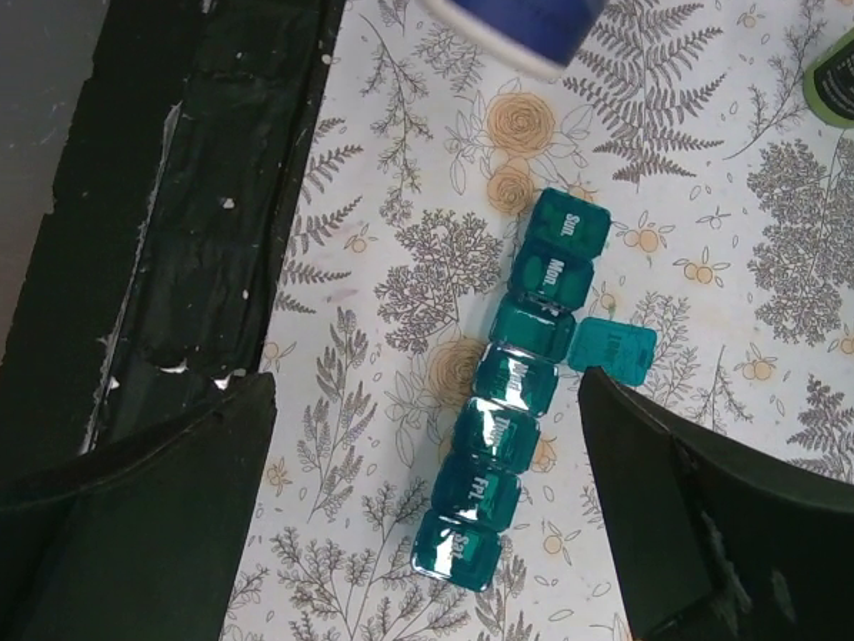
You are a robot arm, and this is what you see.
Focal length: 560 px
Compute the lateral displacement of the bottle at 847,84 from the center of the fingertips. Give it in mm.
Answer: Just about 227 millimetres to the right.
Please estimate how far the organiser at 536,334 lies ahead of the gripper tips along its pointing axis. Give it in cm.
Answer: Something like 9.2 centimetres.
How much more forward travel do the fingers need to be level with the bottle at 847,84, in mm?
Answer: 211 millimetres along the approach axis.
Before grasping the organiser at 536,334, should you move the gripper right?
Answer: Yep.
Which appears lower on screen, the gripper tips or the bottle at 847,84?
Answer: The gripper tips are lower in the photo.
